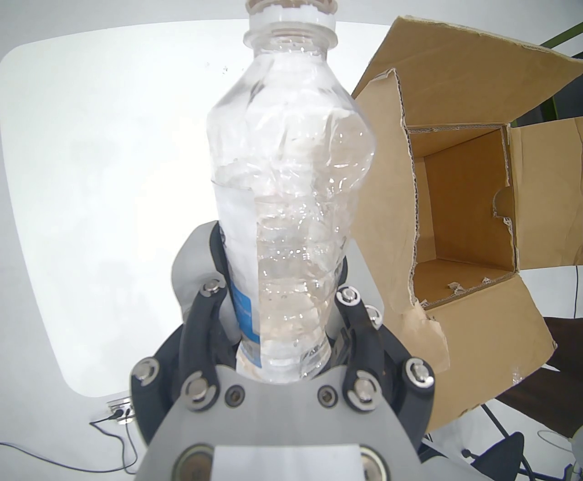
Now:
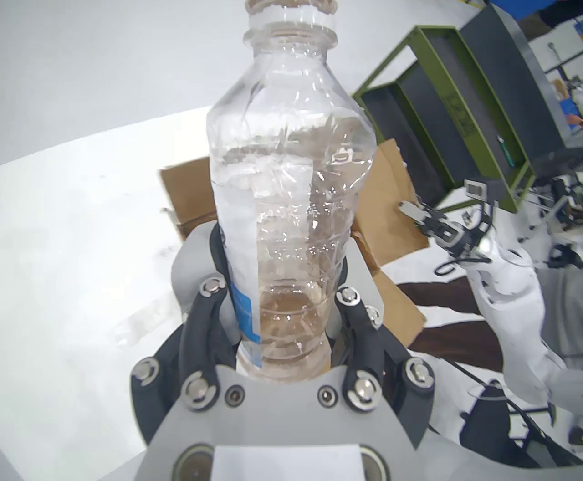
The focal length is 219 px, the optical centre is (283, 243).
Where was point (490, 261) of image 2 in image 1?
out of view
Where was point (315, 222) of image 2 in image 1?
moved
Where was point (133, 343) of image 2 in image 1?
hidden
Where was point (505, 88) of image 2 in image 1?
out of view
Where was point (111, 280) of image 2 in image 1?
[208, 189]
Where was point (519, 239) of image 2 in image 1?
out of view
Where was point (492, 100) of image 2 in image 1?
out of view
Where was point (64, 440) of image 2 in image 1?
[115, 339]
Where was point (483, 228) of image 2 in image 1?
out of view
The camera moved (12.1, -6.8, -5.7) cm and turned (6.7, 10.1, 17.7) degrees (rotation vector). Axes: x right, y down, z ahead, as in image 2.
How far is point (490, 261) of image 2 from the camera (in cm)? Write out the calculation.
Match in image 1: out of view, so can't triangulate
Estimated depth ≈ 37.7 cm
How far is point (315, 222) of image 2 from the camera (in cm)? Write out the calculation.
Match in image 1: it moved, so can't triangulate
Estimated depth ≈ 7.8 cm
